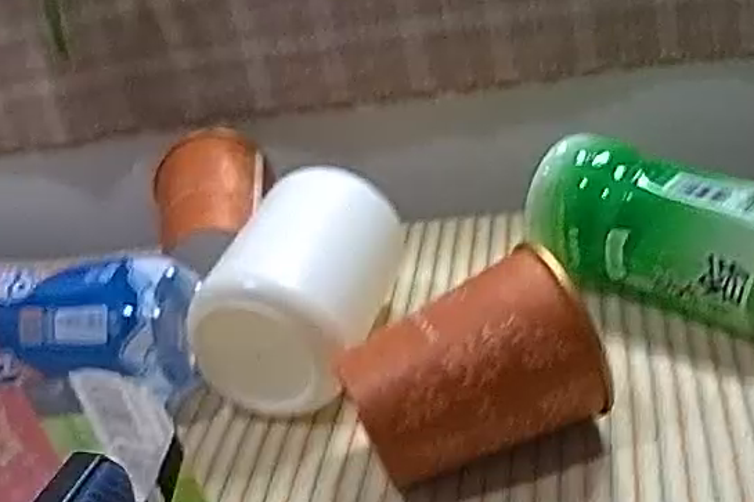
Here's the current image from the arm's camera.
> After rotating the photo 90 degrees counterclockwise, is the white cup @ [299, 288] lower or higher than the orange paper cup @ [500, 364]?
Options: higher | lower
lower
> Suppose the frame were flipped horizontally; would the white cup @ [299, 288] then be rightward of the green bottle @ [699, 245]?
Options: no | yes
yes
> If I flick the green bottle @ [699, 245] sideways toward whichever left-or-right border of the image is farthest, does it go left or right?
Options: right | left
left
